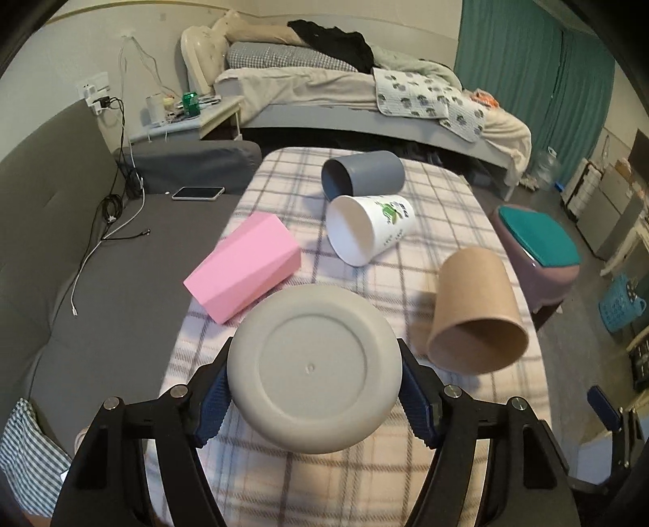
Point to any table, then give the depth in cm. (445, 211), 34 cm
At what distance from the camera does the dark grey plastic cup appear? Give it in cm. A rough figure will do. Approximately 28 cm
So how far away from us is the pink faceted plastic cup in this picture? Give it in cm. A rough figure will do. Approximately 19 cm
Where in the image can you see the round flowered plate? Not in frame
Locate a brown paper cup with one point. (476, 310)
